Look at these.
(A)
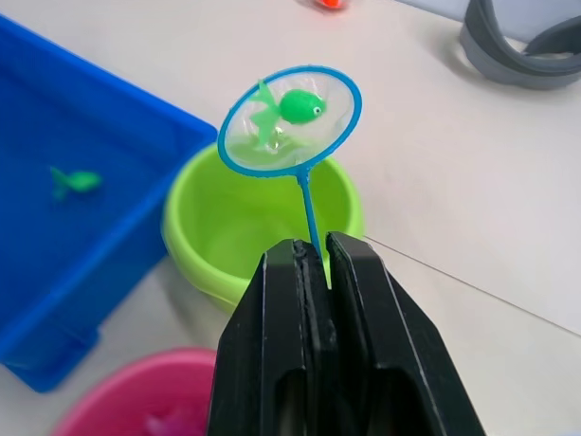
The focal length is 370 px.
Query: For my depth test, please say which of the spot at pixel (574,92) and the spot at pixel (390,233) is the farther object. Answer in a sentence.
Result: Comparing the spot at pixel (574,92) with the spot at pixel (390,233), the object at greater depth is the spot at pixel (574,92).
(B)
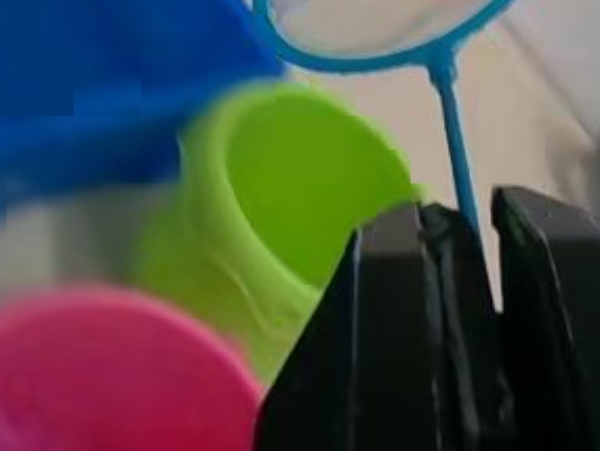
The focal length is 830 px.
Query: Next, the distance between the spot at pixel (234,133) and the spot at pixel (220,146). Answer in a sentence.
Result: Measured point to point, the spot at pixel (234,133) and the spot at pixel (220,146) are 0.017 metres apart.
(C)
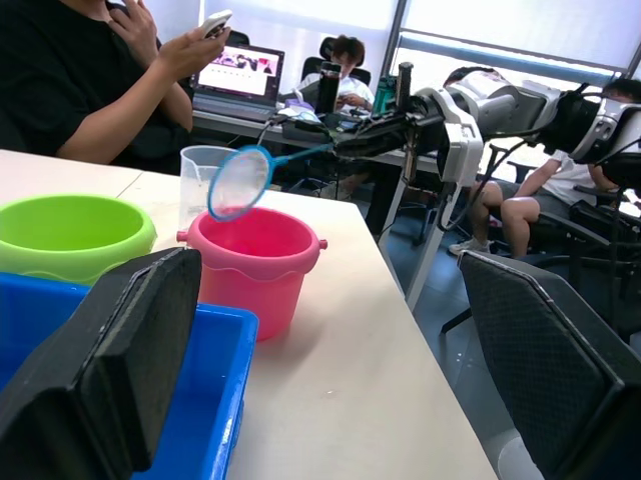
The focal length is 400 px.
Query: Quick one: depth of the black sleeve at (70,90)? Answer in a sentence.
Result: Measured from the camera, the black sleeve at (70,90) is 0.822 metres away.
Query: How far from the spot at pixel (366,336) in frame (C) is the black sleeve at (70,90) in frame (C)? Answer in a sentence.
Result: Measured in 3D, the distance from the black sleeve at (70,90) in frame (C) to the spot at pixel (366,336) in frame (C) is 0.807 metres.
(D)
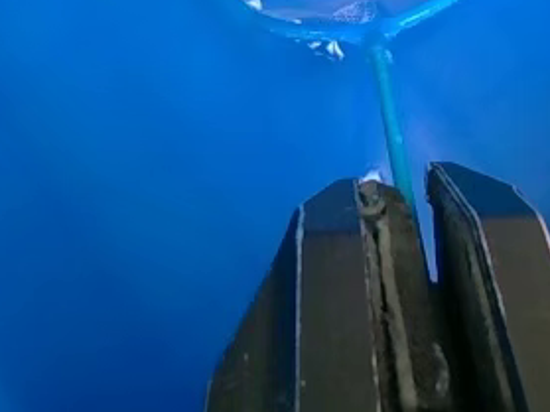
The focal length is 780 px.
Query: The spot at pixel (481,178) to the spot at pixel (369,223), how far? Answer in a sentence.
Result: A string stretched from the spot at pixel (481,178) to the spot at pixel (369,223) would measure 0.014 metres.
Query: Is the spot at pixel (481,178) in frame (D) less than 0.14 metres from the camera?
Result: yes
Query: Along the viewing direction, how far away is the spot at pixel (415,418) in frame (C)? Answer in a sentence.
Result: The spot at pixel (415,418) in frame (C) appears at a camera distance of 0.331 metres.
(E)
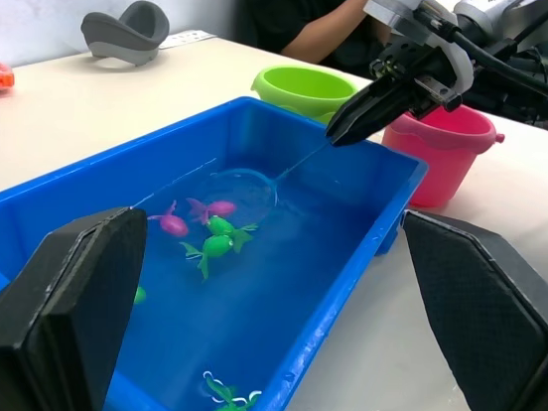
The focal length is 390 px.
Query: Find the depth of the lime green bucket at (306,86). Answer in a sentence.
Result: The distance from the camera to the lime green bucket at (306,86) is 0.490 metres.
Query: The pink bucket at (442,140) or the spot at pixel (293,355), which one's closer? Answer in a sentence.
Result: Of the spot at pixel (293,355) and the pink bucket at (442,140), the one in front from the camera's view is the spot at pixel (293,355).
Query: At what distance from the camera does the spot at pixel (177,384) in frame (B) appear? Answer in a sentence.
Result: The camera sees the spot at pixel (177,384) in frame (B) at a depth of 0.250 metres.
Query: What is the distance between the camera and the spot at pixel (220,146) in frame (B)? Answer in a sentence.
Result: The depth of the spot at pixel (220,146) in frame (B) is 0.288 metres.
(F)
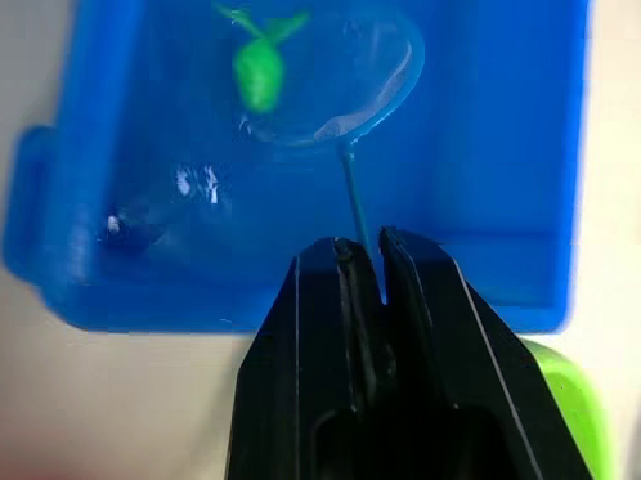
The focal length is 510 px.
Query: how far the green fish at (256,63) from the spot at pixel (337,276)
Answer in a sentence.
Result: The green fish at (256,63) and the spot at pixel (337,276) sit about 0.126 metres from each other.
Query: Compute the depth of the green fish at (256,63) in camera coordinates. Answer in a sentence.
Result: Judging by eye, the green fish at (256,63) is 0.176 metres from the camera.
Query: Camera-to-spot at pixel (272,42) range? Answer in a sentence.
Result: The distance from the camera to the spot at pixel (272,42) comes out to 0.184 metres.
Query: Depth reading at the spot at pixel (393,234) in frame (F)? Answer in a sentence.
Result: Judging by eye, the spot at pixel (393,234) in frame (F) is 0.083 metres from the camera.
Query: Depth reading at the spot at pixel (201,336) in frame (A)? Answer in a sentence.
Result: The spot at pixel (201,336) in frame (A) lies at roughly 0.257 metres from the camera.
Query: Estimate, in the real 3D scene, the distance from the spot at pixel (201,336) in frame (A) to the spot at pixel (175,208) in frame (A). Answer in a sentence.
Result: Measured point to point, the spot at pixel (201,336) in frame (A) and the spot at pixel (175,208) in frame (A) are 0.096 metres apart.
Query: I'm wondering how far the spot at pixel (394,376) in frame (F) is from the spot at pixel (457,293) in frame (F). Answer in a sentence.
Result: Going straight from the spot at pixel (457,293) in frame (F) to the spot at pixel (394,376) in frame (F) covers 0.014 metres.
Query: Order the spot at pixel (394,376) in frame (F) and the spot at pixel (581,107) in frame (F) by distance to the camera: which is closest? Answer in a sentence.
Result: Of the spot at pixel (394,376) in frame (F) and the spot at pixel (581,107) in frame (F), the lower depth value goes to the spot at pixel (394,376) in frame (F).
